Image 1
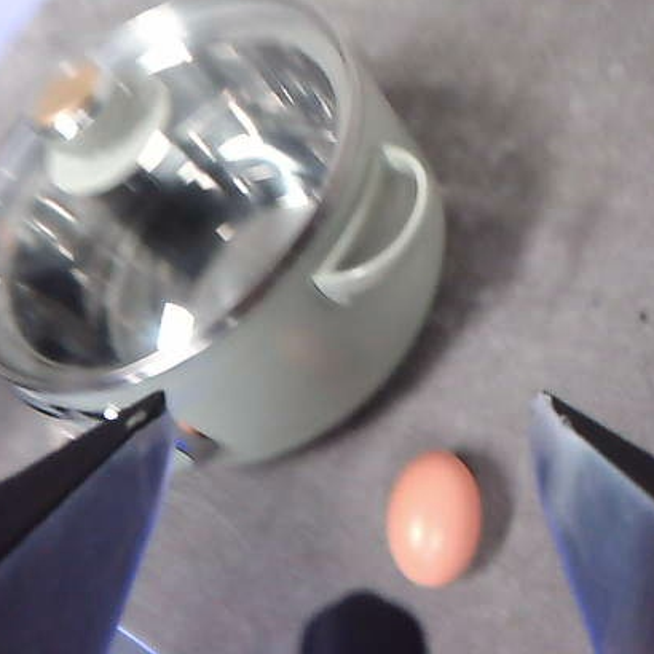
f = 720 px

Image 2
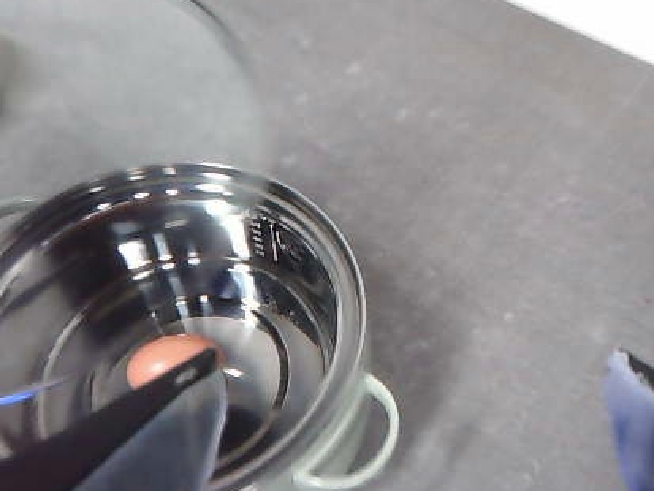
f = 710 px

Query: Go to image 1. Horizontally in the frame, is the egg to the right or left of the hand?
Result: right
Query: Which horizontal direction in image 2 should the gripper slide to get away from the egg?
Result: right
